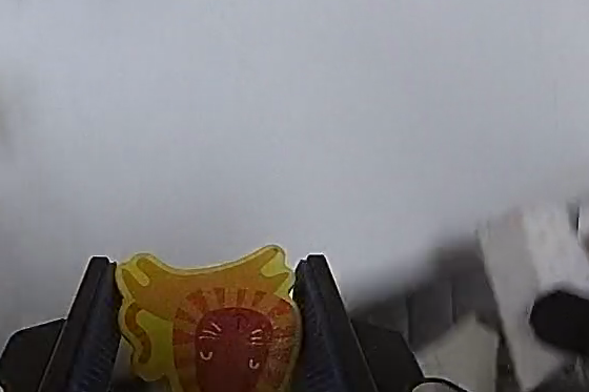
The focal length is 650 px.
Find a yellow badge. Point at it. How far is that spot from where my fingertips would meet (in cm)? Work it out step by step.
Where the fingertips would meet: pixel (211, 292), depth: about 13.1 cm
Yellow badge: pixel (220, 329), depth: about 10.1 cm
Ahead = object depth - fingertip depth = 10.1 - 13.1 = -3.0 cm
Right of the fingertips: about 0.2 cm
Down from the fingertips: about -0.1 cm
Total distance = sqrt(ahead^2 + right^2 + down^2) = sqrt((-3.0)^2 + 0.2^2 + (-0.1)^2) = 3.0 cm
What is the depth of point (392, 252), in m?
0.217
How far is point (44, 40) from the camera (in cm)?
21.0
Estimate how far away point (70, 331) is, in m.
0.090
